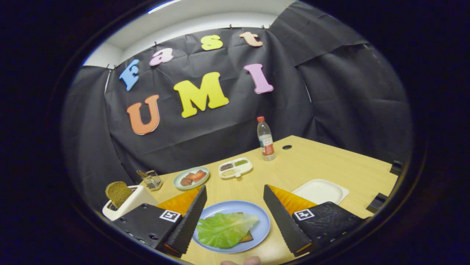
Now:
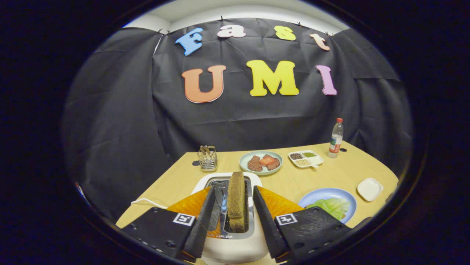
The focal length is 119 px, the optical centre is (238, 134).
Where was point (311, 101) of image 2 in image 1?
[244, 105]
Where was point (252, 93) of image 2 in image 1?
[183, 115]
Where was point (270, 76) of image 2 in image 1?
[196, 94]
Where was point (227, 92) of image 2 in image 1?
[163, 119]
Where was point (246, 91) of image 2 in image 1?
[179, 114]
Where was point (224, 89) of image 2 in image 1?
[160, 118]
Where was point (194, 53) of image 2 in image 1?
[133, 87]
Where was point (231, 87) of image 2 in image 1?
[165, 114]
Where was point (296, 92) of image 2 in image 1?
[226, 101]
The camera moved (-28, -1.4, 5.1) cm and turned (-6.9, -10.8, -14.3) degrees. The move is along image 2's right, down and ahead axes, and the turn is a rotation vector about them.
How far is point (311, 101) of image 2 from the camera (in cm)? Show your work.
Same point in image 1: (244, 105)
Lens distortion: too large to triangulate
Depth ≈ 73.4 cm
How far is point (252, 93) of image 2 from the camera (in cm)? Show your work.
Same point in image 1: (183, 115)
Lens distortion: too large to triangulate
Depth ≈ 73.5 cm
